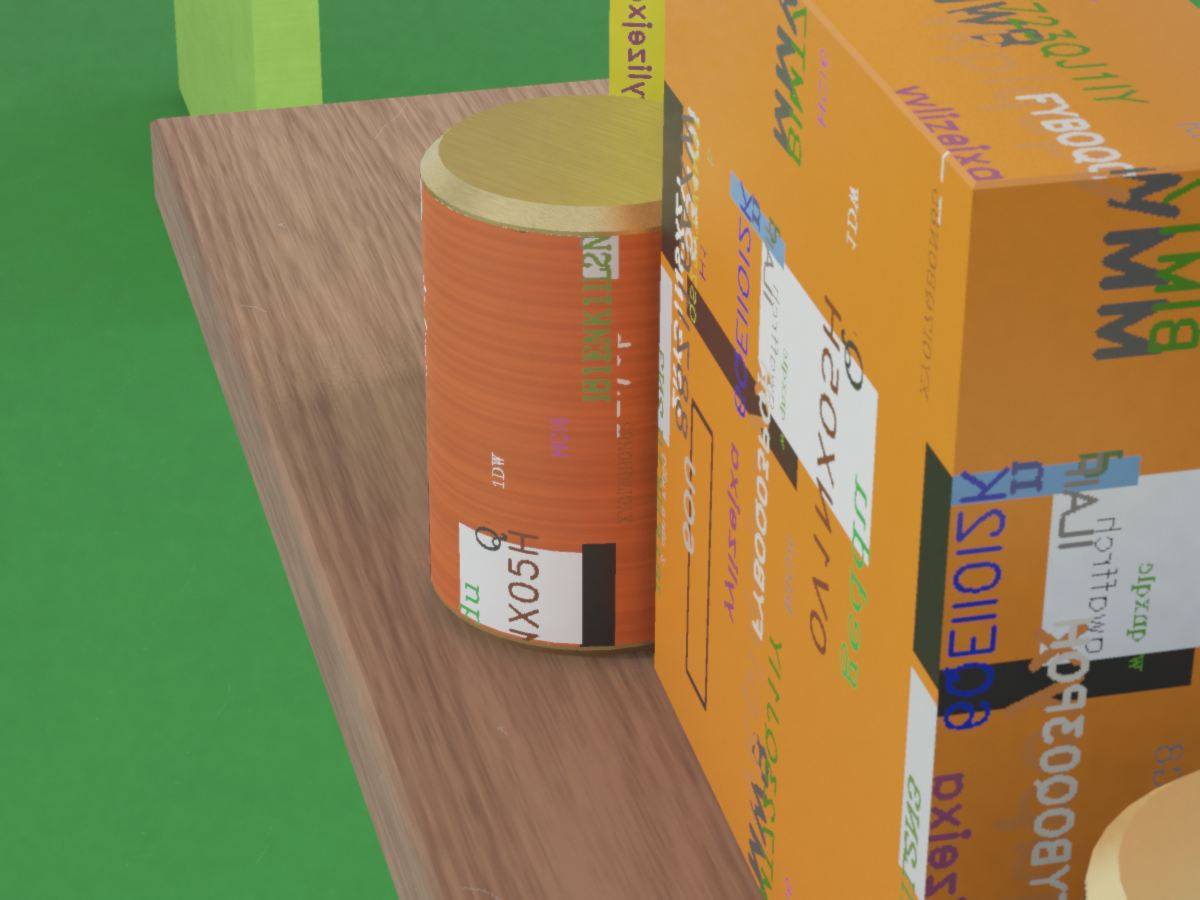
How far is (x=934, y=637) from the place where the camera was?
0.458m

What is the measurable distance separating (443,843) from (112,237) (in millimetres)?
2312

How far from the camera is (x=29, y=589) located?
2249mm

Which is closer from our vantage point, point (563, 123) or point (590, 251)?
point (590, 251)

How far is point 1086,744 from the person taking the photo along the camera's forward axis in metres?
0.471

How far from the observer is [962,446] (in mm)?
440

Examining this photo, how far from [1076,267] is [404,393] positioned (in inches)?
14.66

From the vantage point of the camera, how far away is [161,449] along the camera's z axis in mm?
2456

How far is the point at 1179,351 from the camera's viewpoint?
0.441 meters

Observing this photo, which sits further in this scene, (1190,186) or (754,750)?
(754,750)

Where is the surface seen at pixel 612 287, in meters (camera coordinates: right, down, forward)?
(0.003, -0.034, 0.617)

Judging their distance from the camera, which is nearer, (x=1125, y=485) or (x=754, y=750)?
(x=1125, y=485)

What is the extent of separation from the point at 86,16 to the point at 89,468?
1.140m

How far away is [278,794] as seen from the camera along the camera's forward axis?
2.005m

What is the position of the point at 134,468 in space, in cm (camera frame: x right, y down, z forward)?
(-38.5, 1.5, 242.6)

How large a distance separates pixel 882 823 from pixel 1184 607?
68 mm

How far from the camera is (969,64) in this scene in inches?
18.26

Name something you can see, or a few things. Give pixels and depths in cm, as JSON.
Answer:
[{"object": "can", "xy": [545, 370], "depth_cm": 62.7}]
